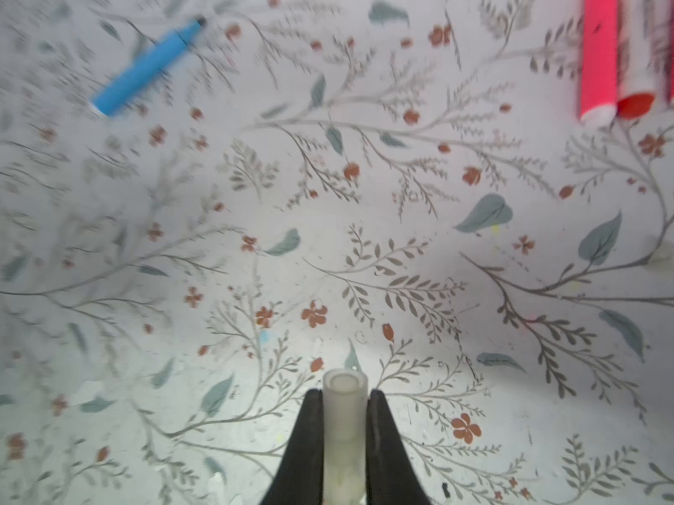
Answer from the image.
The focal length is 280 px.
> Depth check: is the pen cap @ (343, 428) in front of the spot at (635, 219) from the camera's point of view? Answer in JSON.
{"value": true}
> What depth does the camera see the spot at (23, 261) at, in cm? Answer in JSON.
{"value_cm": 25.7}
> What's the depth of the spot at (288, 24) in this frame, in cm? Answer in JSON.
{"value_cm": 22.7}
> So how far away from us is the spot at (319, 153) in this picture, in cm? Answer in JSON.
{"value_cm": 20.3}
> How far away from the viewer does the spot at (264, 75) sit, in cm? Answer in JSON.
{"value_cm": 22.6}
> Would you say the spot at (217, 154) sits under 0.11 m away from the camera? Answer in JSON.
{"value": false}
